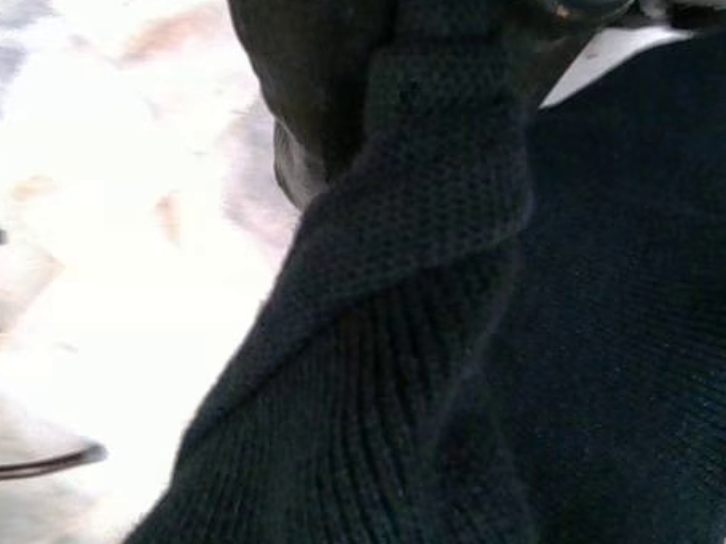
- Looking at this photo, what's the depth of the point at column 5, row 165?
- 866 mm or so.
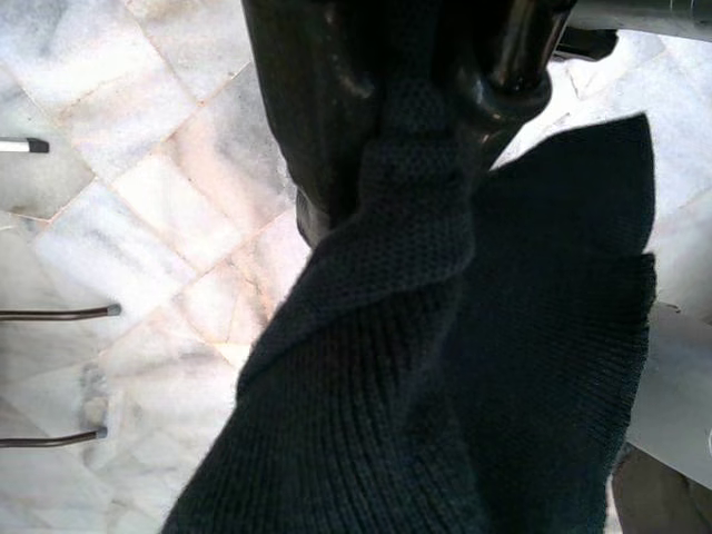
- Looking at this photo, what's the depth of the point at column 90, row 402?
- 1099 mm or so.
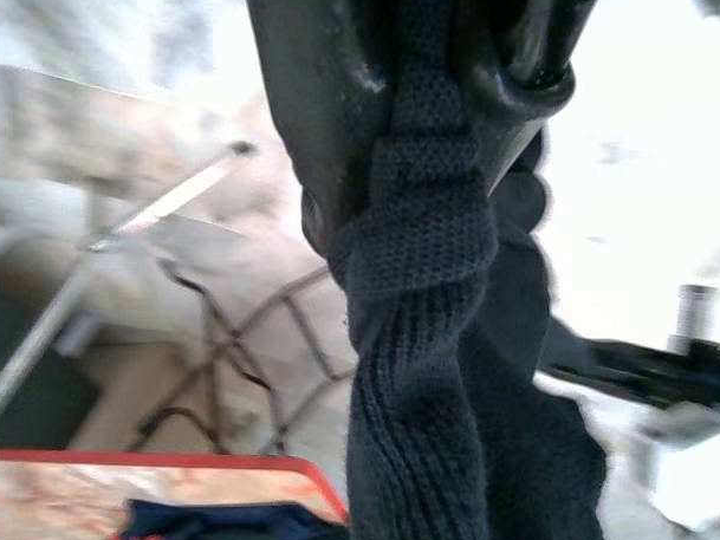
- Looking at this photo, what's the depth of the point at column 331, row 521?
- 585 mm or so.
